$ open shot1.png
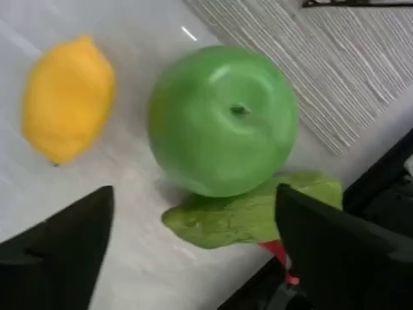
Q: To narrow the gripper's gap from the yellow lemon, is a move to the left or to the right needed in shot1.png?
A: left
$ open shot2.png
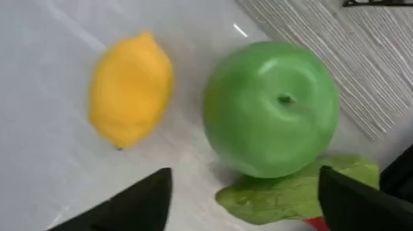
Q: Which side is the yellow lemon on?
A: left
